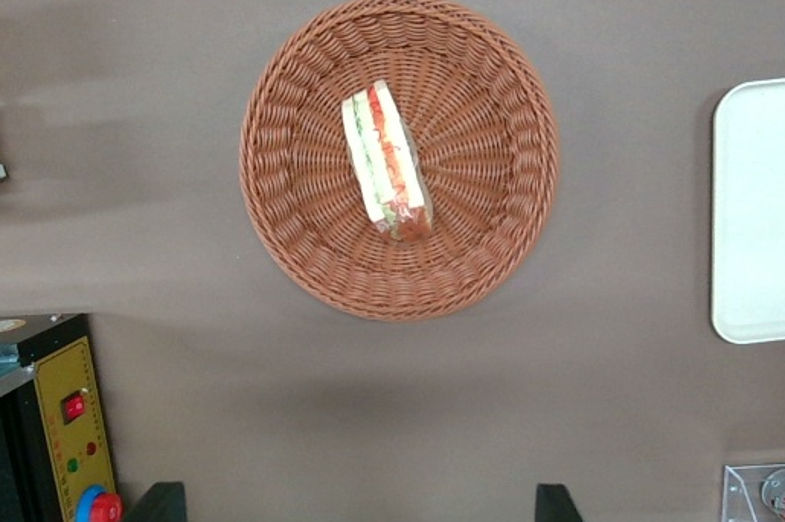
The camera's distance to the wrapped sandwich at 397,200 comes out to 481 mm.
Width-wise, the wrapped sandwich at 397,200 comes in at 51 mm.
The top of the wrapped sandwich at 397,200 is 129 mm above the table.
